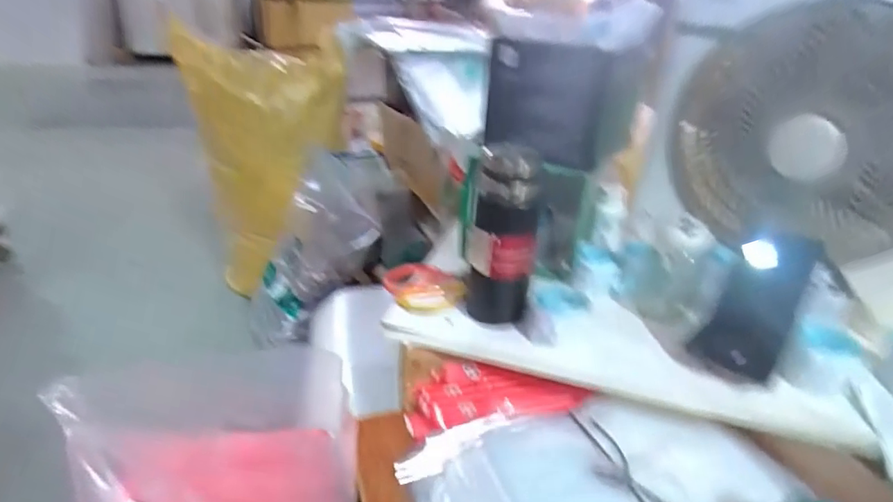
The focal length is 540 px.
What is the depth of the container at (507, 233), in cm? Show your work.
Endpoints: (508, 142), (492, 324)
True span ≈ 21.8 cm
Span in the image = sqrt((508 - 492)^2 + (324 - 142)^2) = 183 px
Depth = focal length * true span / span in the image = 540 * 21.8 / 183 = 64.3 cm
